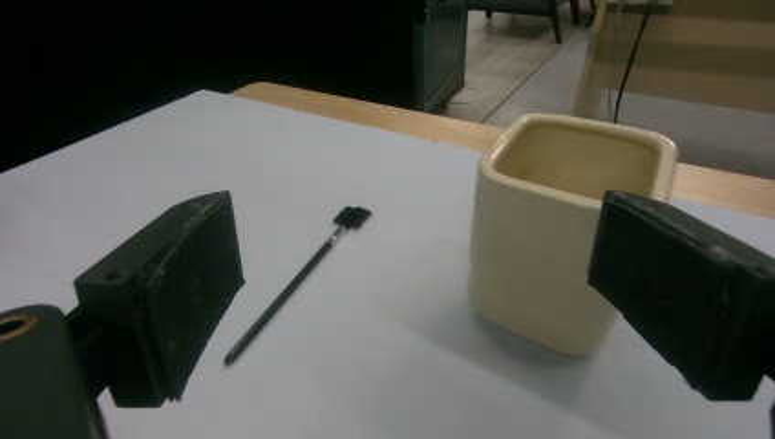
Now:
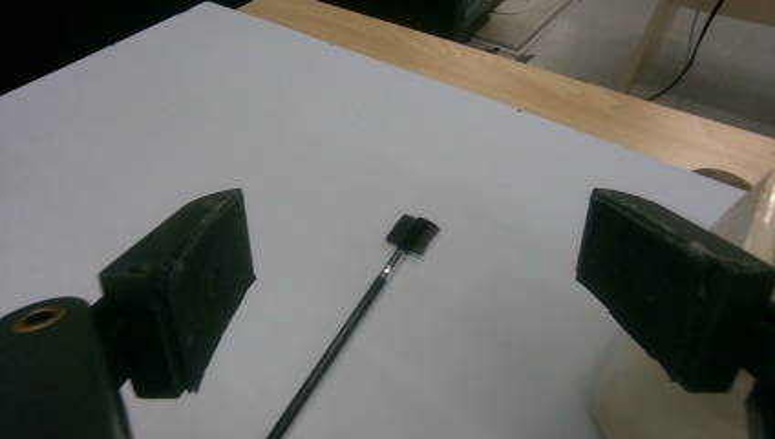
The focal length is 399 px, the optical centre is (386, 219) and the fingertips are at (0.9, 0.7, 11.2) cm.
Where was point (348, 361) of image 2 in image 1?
[302, 293]
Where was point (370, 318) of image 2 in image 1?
[320, 268]
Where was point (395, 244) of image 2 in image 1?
[339, 223]
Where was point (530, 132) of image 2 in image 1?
[441, 153]
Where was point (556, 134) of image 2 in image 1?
[459, 153]
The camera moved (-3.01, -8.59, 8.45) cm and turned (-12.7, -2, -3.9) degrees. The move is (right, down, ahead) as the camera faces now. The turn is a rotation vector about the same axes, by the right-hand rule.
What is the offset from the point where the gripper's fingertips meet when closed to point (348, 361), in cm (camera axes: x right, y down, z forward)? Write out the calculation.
Same point in image 1: (302, 293)
Lens distortion: small
Corrected for the turn = (302, 293) rotated by (12.7, 2, 3.9) degrees = (316, 198)
Shift in y = 198 - 361 = -163 px
Pixels from centre = 198 - 219 = -21 px
Depth = (focal length · move down - pixels from centre · move ahead) / shift = (399 · (-8.59) - (-21) · 8.45) / (-163) = (-3427.41 - (-177.45)) / (-163) = -3249.96 / (-163) = 19.9 cm
Right of the camera = (x - centre x) · depth / focal length = (348 - 386) · 19.9 / 399 = -1.9 cm
Down from the camera = (y - centre y) · depth / focal length = (361 - 219) · 19.9 / 399 = 7.1 cm
From the fingertips = (right, down, depth) - fingertips = (-1.9, 7.1, 19.9) - (0.9, 0.7, 11.2) = (-2.8, 6.4, 8.7) cm
Is that point where the fingertips would close? no
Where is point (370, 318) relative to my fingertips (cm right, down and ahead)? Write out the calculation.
Same point in image 1: (320, 268)
Lens distortion: small
Corrected for the turn = (320, 268) rotated by (12.7, 2, 3.9) degrees = (334, 175)
Shift in y = 175 - 318 = -143 px
Pixels from centre = 175 - 219 = -44 px
Depth = (focal length · move down - pixels from centre · move ahead) / shift = (399 · (-8.59) - (-44) · 8.45) / (-143) = (-3427.41 - (-371.8)) / (-143) = -3055.61 / (-143) = 21.4 cm
Right of the camera = (x - centre x) · depth / focal length = (370 - 386) · 21.4 / 399 = -0.9 cm
Down from the camera = (y - centre y) · depth / focal length = (318 - 219) · 21.4 / 399 = 5.3 cm
From the fingertips = (right, down, depth) - fingertips = (-0.9, 5.3, 21.4) - (0.9, 0.7, 11.2) = (-1.8, 4.6, 10.2) cm
Is that point where the fingertips would close? no
